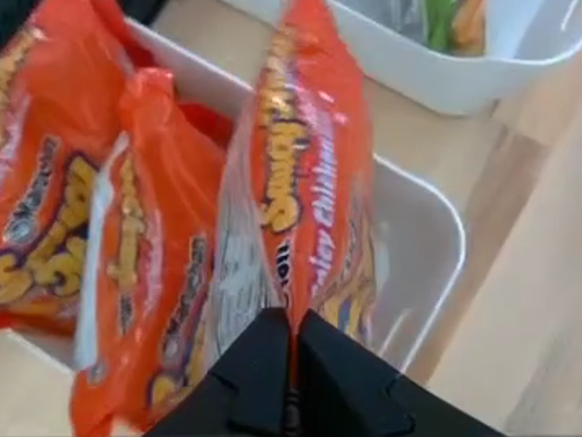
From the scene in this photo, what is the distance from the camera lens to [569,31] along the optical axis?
0.247m

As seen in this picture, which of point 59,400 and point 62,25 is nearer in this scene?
point 62,25

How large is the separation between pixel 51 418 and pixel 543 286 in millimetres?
262

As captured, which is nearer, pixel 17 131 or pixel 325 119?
pixel 325 119

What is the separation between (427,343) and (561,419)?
75 millimetres

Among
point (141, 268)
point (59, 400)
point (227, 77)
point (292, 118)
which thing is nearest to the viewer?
point (292, 118)

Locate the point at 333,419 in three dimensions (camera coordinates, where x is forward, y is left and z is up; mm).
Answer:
(72, -6, -28)

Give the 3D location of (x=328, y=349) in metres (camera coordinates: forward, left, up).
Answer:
(0.084, -0.006, -0.021)

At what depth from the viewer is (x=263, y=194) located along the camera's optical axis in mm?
94

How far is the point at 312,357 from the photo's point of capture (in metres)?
0.083

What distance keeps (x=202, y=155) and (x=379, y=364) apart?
126 millimetres

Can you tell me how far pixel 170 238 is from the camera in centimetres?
18.6

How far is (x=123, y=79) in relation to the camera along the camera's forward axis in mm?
201

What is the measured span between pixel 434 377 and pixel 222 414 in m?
0.233

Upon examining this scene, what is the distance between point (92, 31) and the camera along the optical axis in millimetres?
190

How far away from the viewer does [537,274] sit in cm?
28.5

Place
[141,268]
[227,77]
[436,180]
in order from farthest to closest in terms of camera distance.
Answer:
[436,180], [227,77], [141,268]

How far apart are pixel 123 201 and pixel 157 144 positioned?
0.083 ft

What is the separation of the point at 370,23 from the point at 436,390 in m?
0.181

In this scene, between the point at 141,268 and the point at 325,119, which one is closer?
the point at 325,119

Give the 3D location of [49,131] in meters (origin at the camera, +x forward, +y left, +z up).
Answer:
(0.197, 0.094, 0.034)

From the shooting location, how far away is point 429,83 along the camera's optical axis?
0.884 feet

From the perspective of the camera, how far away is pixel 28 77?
0.615ft
